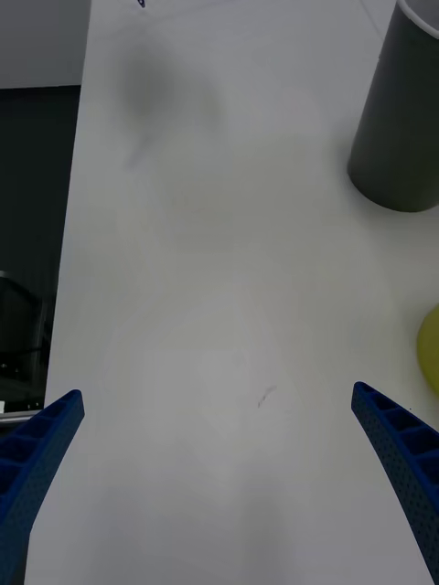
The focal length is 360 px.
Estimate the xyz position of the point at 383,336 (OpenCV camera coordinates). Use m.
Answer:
(0.203, 0.051, 0.433)

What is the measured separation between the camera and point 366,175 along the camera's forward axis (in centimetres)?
51.2

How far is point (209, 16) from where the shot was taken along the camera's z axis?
75.4 cm

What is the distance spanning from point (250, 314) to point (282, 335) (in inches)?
1.79

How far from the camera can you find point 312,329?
0.435 metres

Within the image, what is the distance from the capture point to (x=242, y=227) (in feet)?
1.649

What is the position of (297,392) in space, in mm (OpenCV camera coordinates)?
(91, 109, 400)

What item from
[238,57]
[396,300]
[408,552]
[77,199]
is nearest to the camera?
[408,552]

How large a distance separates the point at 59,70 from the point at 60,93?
30.7cm

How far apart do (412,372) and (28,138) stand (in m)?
1.950

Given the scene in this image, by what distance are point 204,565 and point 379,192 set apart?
502 mm

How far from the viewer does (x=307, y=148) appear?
578 mm

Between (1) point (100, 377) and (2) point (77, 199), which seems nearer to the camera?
(1) point (100, 377)

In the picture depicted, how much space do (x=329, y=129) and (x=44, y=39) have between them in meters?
1.498

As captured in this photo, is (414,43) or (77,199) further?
(77,199)

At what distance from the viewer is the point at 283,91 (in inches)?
25.32

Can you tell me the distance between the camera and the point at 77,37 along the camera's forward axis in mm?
1482

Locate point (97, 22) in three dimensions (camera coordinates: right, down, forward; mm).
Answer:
(-241, -556, 723)

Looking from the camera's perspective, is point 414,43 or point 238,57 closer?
point 414,43

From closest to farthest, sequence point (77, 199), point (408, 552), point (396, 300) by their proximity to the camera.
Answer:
point (408, 552) < point (396, 300) < point (77, 199)

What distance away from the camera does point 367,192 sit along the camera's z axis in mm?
528

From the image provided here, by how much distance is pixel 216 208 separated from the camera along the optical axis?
51.6 cm

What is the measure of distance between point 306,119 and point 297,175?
0.135 metres
